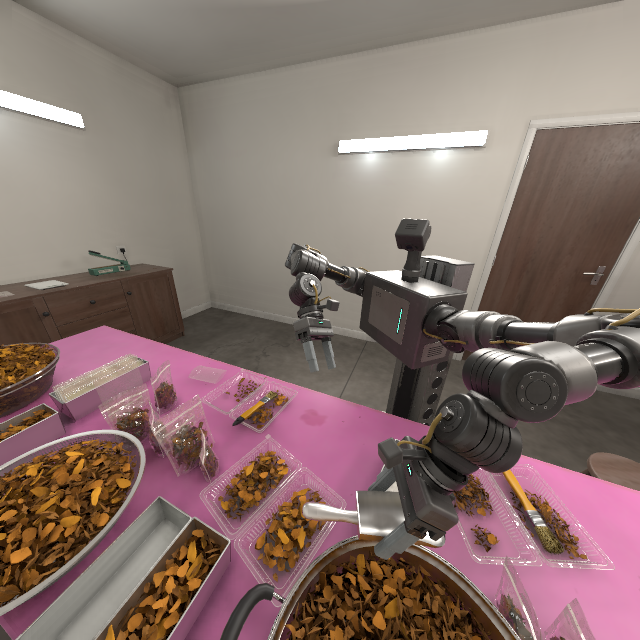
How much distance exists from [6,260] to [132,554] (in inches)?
99.43

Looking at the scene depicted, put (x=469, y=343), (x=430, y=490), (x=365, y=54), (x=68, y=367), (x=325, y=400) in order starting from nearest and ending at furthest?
(x=430, y=490) → (x=469, y=343) → (x=325, y=400) → (x=68, y=367) → (x=365, y=54)

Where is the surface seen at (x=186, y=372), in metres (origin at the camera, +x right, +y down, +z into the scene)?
(-0.560, 0.220, 0.997)

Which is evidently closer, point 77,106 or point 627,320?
point 627,320

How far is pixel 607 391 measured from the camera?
83.99 inches

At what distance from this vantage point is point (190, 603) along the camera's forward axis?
1.202 feet

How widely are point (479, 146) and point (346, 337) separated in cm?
210.9

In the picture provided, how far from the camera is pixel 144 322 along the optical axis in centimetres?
233.5

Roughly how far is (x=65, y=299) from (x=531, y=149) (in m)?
3.652

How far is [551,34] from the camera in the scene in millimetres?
1557

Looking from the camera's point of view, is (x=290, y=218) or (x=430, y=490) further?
(x=290, y=218)

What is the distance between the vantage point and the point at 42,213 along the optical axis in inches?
74.43

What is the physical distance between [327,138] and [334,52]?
572 millimetres

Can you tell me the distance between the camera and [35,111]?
1.721 m

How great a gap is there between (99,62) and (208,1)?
1275mm

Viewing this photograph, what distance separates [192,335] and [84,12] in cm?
261.3

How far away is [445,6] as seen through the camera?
1503 millimetres

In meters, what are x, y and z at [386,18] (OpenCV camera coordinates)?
(0.451, -2.046, 1.612)

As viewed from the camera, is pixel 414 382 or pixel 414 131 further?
pixel 414 131

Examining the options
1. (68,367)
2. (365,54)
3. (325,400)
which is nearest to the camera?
(325,400)

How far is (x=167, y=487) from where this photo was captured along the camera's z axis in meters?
0.583

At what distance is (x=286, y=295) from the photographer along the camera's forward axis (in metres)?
3.088

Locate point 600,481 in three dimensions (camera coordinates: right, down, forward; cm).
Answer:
(75.2, 43.3, 63.7)
